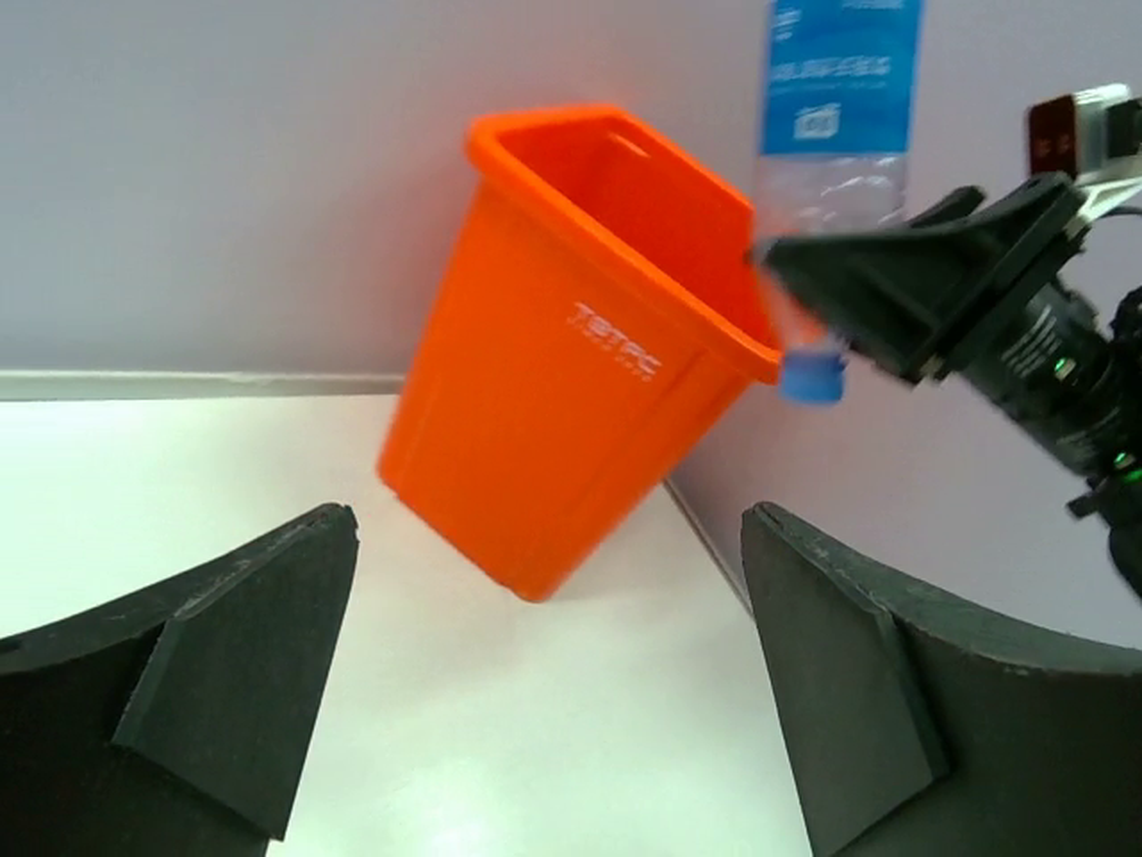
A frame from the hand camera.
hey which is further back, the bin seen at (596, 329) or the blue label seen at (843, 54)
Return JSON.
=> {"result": "bin"}
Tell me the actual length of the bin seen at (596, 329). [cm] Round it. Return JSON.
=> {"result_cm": 48}
